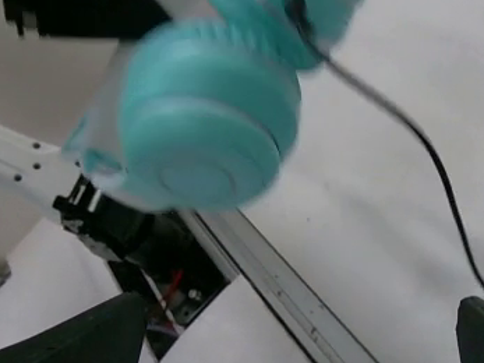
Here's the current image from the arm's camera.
Is the spot at x=209, y=113 sitting left or right of the fingertips?
=> left
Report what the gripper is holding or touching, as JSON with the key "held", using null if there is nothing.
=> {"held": null}
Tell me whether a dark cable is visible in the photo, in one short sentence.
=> Yes, a dark cable is visible.
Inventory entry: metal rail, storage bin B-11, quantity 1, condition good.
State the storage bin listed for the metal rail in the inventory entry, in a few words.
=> Bin B-11
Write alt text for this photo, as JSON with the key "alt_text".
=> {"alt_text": "A blurry, rounded teal object above a pale surface, with a metal rail and dark mechanical parts nearby."}
